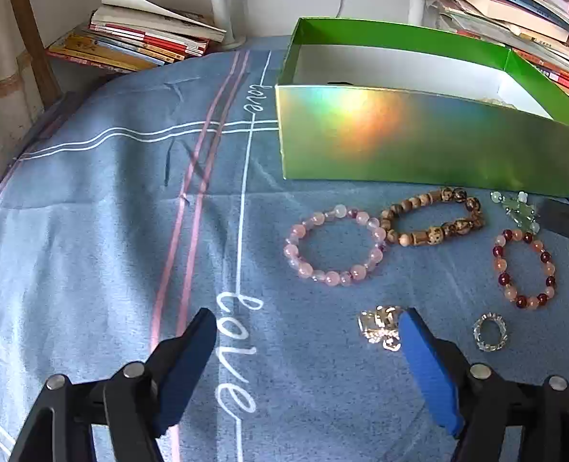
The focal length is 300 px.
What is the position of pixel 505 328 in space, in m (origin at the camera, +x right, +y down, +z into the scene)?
(0.122, 0.054, 0.123)

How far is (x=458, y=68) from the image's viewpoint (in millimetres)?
283

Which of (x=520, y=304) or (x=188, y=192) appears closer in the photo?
(x=520, y=304)

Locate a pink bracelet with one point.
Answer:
(334, 252)

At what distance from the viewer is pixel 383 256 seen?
0.17 m

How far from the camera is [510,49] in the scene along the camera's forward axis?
0.786 ft

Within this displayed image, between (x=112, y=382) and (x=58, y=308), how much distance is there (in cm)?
15.0

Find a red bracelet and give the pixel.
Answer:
(525, 269)

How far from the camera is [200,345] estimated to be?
0.311 ft

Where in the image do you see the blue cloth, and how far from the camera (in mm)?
(90, 227), 202 mm

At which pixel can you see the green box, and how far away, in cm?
(426,150), 17.2 cm

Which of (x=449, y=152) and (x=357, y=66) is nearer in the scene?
(x=449, y=152)

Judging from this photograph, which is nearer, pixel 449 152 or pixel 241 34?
pixel 449 152

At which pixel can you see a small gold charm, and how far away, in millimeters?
[378,326], 140 millimeters

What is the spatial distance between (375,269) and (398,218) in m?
0.04

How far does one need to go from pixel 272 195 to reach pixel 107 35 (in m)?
0.43

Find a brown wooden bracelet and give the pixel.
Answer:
[433,223]

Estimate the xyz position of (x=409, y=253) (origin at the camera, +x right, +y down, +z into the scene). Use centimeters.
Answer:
(7.5, 1.3, 16.5)

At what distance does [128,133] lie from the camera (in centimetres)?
27.6

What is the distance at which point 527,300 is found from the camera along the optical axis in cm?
13.1

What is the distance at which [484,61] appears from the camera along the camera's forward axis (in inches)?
10.46

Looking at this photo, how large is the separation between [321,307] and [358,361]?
1.38 inches

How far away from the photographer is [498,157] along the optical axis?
0.535ft
